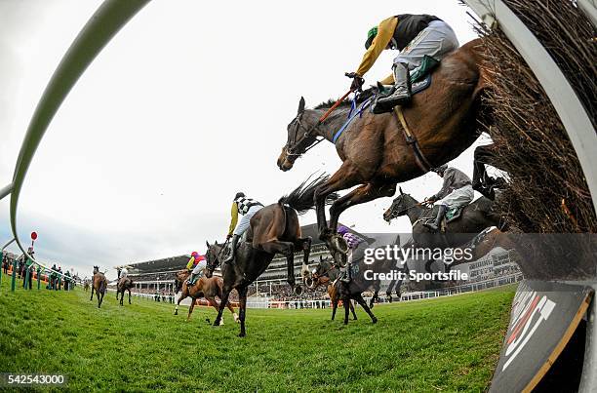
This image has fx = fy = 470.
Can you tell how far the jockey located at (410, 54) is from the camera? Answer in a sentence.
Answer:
The camera is separated from the jockey located at (410, 54) by 381.2 centimeters.
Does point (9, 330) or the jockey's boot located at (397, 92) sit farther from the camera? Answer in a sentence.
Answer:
Of point (9, 330) and the jockey's boot located at (397, 92), the more remote from the camera is point (9, 330).
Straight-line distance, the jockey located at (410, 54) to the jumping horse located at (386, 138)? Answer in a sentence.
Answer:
The estimated distance from the jumping horse located at (386, 138) to the jockey located at (410, 54) is 71.3 centimeters.
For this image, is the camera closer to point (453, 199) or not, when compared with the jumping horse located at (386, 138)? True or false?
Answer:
false
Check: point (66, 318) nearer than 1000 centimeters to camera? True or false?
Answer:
true
